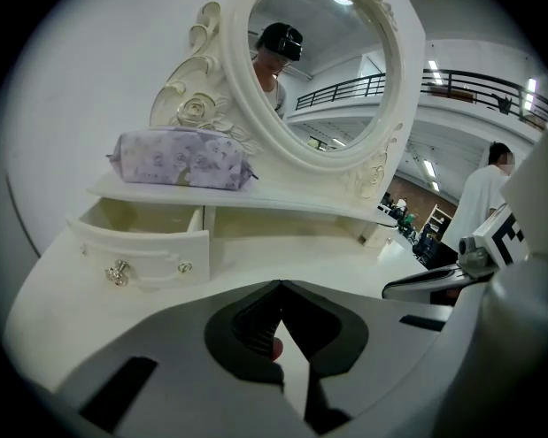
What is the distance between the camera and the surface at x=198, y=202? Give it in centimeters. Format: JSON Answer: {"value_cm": 13.8}
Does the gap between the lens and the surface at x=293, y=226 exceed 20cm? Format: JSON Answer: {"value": true}
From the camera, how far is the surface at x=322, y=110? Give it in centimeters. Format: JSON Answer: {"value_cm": 370.2}
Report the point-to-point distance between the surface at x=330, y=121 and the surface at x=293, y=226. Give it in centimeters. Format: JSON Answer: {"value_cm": 506.0}
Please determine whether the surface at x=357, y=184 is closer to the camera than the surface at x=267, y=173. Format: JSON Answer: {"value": false}
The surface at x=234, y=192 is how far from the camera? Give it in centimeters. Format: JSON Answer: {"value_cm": 16.8}
